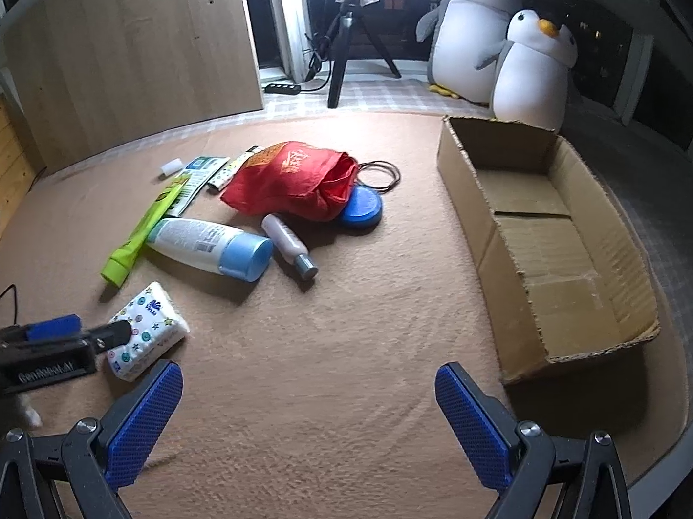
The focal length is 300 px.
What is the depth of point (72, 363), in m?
0.128
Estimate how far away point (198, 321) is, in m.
0.244
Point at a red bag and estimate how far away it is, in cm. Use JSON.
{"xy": [296, 178], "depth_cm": 25.2}
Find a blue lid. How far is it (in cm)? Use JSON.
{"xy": [245, 259], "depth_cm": 23.6}
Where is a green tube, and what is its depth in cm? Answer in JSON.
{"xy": [119, 264], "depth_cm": 26.5}
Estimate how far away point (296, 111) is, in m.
0.420
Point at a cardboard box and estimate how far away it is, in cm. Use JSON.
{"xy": [543, 317], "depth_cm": 19.8}
